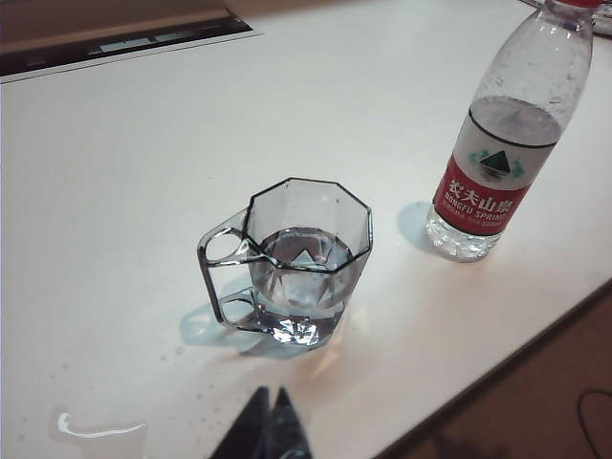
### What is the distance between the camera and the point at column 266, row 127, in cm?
49.8 cm

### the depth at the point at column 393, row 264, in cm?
37.7 cm

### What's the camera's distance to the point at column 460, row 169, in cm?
33.4 cm

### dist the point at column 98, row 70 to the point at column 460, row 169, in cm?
46.5 cm

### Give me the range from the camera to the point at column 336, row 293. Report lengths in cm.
26.4 cm

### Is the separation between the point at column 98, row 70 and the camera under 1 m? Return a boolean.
True

